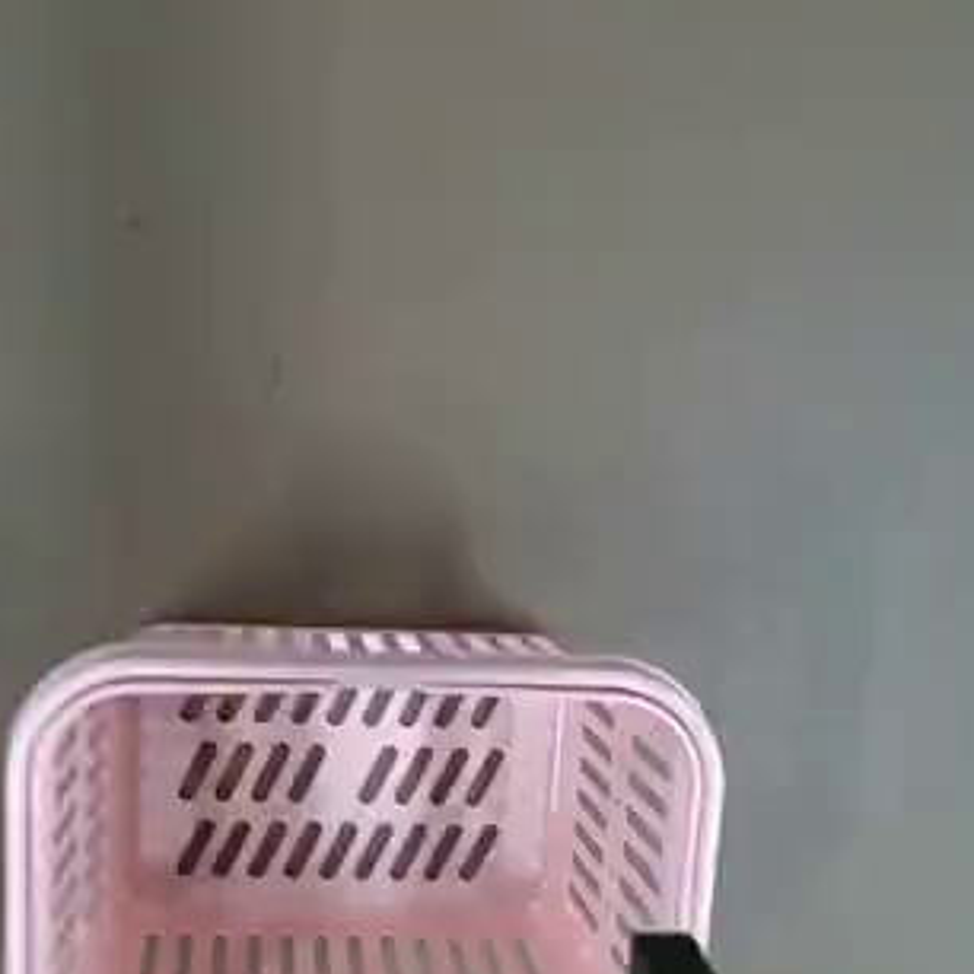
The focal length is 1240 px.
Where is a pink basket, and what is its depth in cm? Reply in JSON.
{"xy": [332, 880], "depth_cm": 63.5}
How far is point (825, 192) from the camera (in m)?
0.597
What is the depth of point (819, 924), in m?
0.655
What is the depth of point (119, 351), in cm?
58.9
